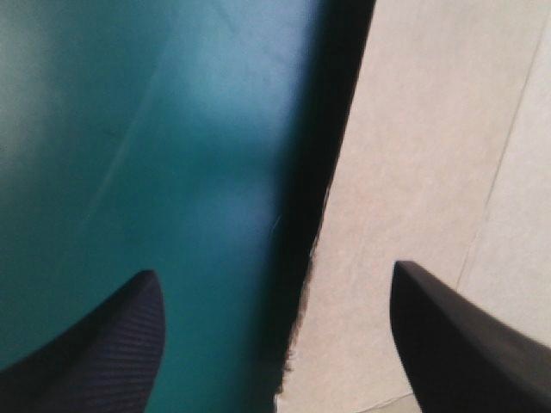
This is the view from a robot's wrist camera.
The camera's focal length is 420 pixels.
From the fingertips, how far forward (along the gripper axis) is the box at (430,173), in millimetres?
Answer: 85 mm.
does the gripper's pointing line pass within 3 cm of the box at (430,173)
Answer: no
